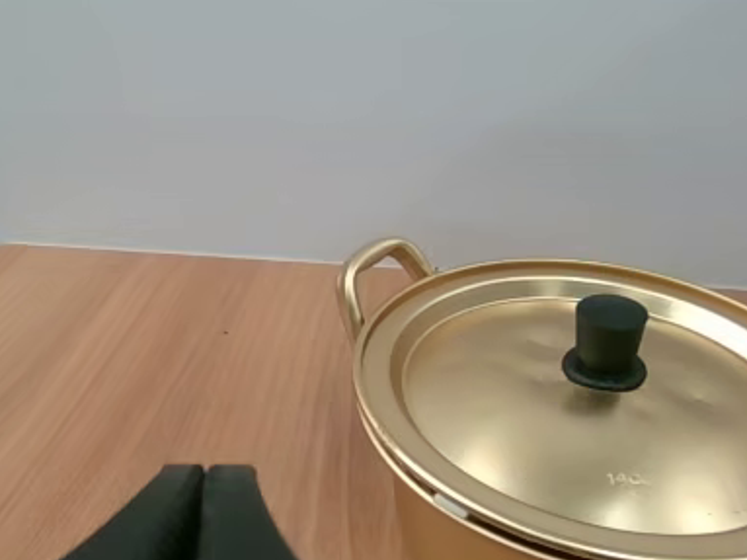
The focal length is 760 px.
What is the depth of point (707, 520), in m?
0.207
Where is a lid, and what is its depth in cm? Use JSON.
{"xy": [652, 426], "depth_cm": 23.6}
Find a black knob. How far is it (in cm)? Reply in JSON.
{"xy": [603, 361], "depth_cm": 25.0}
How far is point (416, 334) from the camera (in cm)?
29.5
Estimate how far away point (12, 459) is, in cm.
34.4
